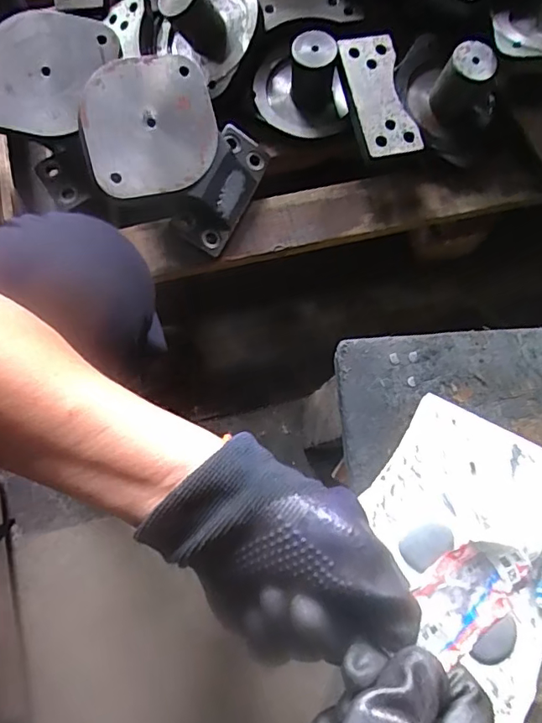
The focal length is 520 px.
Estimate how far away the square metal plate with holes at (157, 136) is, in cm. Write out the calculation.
Edge pixels: (149, 56), (149, 197)
True size: about 13.1 cm
Size in the image = 197 - 56 = 141 px
Distance from the camera = focal length * true size / size in the image = 520 * 13.1 / 141 = 48.3 cm
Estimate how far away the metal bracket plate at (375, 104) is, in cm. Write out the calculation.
Edge pixels: (361, 37), (397, 155)
True size: about 12.7 cm
Size in the image = sqrt((397 - 361)^2 + (155 - 37)^2) = 123 px
Distance from the camera = focal length * true size / size in the image = 520 * 12.7 / 123 = 53.7 cm
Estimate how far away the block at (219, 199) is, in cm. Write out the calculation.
Edge pixels: (252, 139), (190, 244)
True size: about 12.8 cm
Size in the image = sqrt((252 - 190)^2 + (244 - 139)^2) = 122 px
Distance from the camera = focal length * true size / size in the image = 520 * 12.8 / 122 = 54.6 cm
